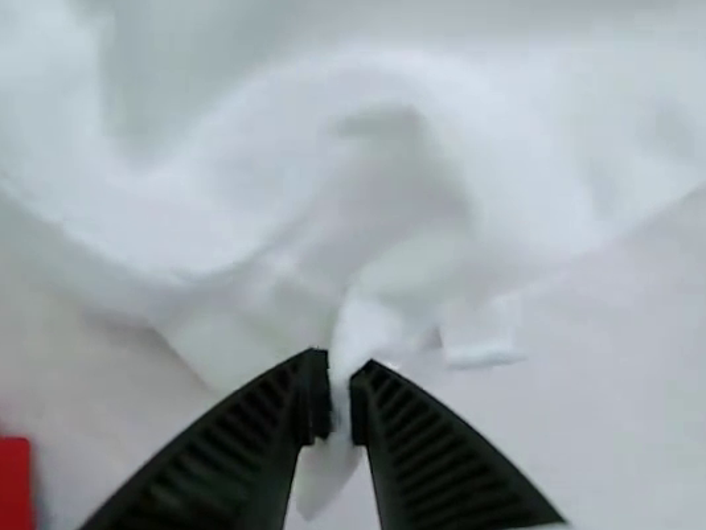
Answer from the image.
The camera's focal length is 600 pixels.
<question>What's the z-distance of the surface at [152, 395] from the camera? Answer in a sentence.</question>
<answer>The camera sees the surface at [152, 395] at a depth of 162 mm.</answer>
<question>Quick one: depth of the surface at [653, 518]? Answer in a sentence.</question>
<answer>In camera coordinates, the surface at [653, 518] has a depth of 175 mm.</answer>
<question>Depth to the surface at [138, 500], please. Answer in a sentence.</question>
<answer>The camera's distance to the surface at [138, 500] comes out to 87 mm.</answer>
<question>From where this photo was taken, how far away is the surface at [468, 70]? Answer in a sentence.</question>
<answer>The range from the camera to the surface at [468, 70] is 132 mm.</answer>
